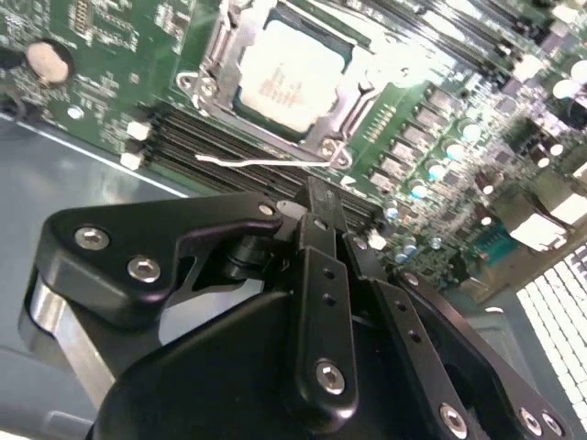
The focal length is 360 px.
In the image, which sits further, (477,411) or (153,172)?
(153,172)

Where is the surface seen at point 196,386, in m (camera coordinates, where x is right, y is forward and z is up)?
(-0.016, 0.060, -0.028)

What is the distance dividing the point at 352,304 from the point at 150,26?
0.162 meters

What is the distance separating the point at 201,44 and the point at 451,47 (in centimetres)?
11.9

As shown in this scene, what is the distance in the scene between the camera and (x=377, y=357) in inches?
3.33

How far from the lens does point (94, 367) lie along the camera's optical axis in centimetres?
6.6

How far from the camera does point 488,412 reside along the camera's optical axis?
0.085m

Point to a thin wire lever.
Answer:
(267, 162)

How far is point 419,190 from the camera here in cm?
20.6

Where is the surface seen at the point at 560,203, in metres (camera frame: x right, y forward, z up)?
(0.135, 0.181, 0.007)

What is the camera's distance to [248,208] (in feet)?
0.359

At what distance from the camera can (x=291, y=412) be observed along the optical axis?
0.063 metres

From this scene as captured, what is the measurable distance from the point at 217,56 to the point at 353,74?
6.6 centimetres

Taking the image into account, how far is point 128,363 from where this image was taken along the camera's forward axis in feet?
0.215

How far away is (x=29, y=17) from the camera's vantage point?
0.178 m

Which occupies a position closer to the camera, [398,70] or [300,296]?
[300,296]

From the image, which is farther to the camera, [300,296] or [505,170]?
[505,170]

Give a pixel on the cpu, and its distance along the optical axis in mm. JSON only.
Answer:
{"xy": [289, 74], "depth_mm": 175}

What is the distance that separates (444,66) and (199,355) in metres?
0.170
